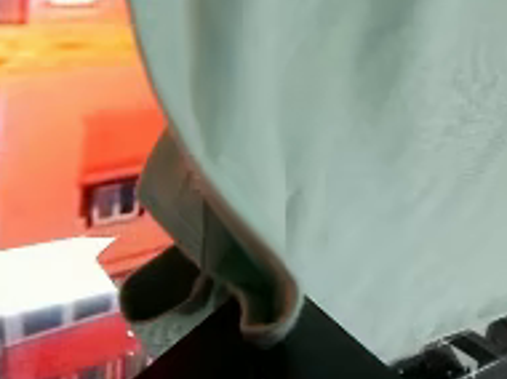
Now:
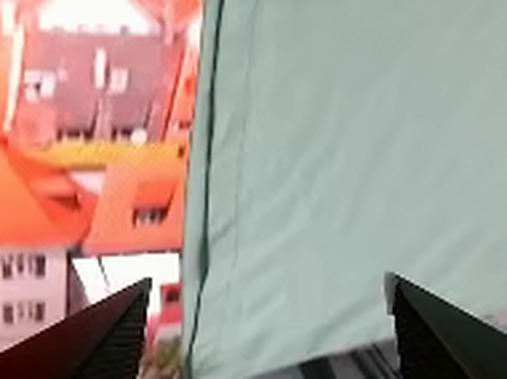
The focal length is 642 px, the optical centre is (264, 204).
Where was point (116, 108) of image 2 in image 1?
out of view
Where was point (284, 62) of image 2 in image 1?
out of view
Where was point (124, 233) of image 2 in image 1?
out of view
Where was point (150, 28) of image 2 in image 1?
out of view
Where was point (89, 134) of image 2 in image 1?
out of view
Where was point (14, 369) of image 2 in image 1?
on the gripper
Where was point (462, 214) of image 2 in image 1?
[489, 165]
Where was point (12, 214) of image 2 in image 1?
out of view
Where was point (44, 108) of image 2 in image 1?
out of view
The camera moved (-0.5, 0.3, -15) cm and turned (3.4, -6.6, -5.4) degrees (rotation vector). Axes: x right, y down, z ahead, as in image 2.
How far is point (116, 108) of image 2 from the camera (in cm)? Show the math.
In image 1: out of view, so can't triangulate
Depth by eye ≈ 25.7 cm
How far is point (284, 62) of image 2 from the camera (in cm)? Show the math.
In image 1: out of view, so can't triangulate
Depth by eye ≈ 27.2 cm
